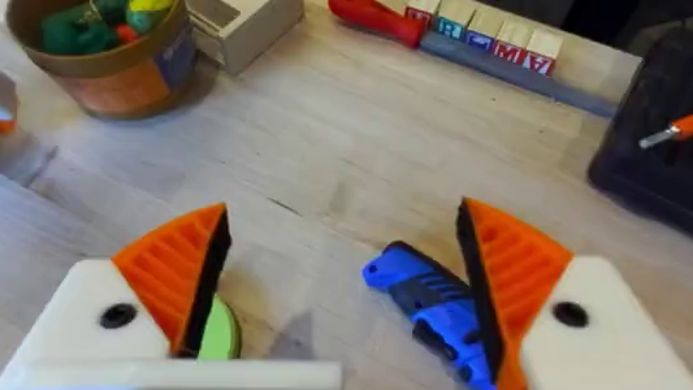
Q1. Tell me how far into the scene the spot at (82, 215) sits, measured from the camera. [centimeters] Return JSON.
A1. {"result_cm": 40.3}

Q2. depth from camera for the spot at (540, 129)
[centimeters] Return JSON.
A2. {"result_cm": 45.0}

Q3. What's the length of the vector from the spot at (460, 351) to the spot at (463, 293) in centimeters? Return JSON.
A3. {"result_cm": 4.0}

